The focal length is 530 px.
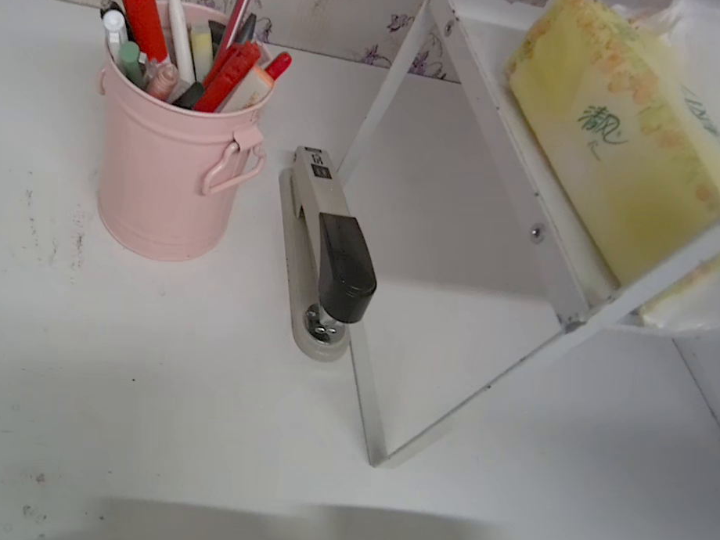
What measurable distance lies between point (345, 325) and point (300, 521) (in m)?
0.121

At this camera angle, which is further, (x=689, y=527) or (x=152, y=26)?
(x=689, y=527)

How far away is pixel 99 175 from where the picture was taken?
0.342 m

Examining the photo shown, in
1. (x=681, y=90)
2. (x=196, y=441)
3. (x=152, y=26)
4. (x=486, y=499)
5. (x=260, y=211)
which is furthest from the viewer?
(x=260, y=211)

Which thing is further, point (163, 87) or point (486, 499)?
point (486, 499)

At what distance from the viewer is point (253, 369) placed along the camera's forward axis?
313 millimetres

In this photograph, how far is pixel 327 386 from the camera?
0.331 meters

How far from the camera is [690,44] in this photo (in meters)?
0.251

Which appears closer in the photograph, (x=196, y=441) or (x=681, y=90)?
(x=681, y=90)

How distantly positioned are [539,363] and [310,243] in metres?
0.183

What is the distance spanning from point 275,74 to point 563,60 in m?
0.130

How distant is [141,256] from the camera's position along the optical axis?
321 millimetres

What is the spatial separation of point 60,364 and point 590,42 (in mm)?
278

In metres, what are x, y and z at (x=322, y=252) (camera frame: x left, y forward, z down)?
(0.025, 0.328, -0.010)

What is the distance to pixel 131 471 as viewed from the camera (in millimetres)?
250

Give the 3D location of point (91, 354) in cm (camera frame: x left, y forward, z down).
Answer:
(15.2, 27.1, 4.5)

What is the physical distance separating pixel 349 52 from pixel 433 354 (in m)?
0.349

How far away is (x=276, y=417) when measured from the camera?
0.995 ft

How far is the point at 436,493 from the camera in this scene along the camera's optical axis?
323mm

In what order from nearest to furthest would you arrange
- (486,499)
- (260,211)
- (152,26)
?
(152,26) → (486,499) → (260,211)

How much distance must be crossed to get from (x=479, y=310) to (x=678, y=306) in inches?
9.10

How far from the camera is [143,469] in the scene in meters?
0.253

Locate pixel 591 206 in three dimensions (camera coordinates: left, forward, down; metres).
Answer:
(-0.079, 0.218, -0.021)
